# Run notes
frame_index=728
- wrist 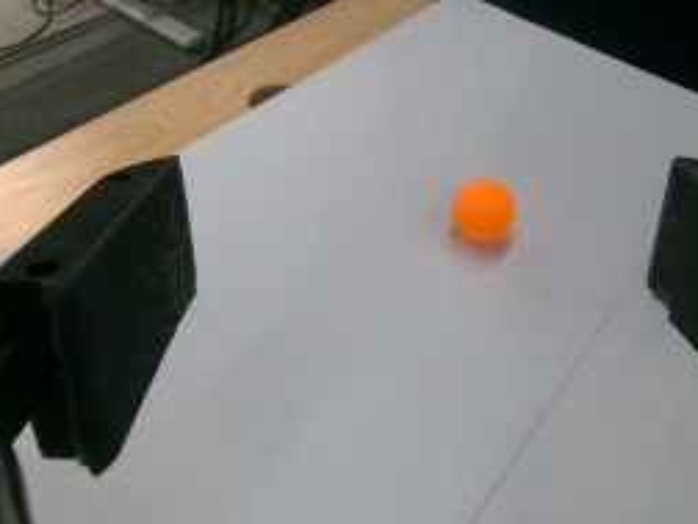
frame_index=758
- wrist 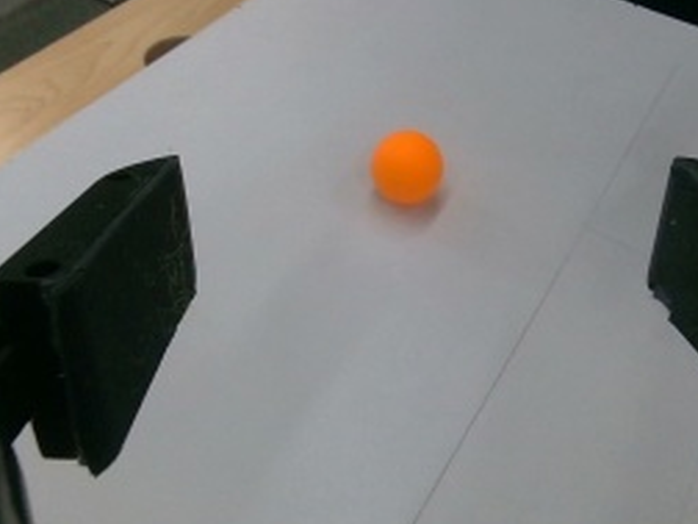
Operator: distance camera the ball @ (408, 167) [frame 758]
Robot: Maybe 316mm.
